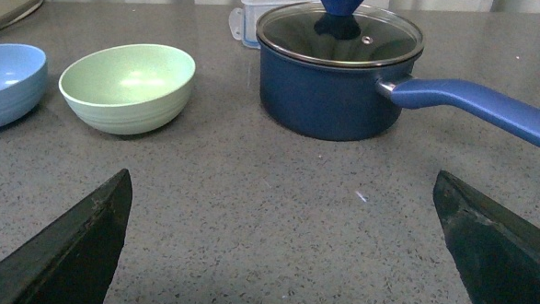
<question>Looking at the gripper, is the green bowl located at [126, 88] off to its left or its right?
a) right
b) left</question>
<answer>b)</answer>
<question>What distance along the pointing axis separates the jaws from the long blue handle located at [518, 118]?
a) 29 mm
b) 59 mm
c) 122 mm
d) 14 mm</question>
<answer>c)</answer>
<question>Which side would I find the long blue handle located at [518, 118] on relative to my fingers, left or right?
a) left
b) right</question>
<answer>b)</answer>
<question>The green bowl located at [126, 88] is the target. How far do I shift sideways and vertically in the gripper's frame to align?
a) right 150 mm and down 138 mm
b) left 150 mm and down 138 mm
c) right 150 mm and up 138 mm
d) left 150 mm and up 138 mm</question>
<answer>b)</answer>
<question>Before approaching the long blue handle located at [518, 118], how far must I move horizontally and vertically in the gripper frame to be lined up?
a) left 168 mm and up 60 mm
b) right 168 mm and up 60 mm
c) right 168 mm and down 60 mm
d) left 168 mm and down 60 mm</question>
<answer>c)</answer>
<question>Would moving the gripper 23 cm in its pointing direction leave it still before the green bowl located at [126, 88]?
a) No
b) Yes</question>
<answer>b)</answer>
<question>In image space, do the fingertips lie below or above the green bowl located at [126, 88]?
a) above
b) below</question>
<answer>b)</answer>
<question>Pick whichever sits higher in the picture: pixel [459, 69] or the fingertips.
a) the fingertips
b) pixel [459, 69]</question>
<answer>b)</answer>
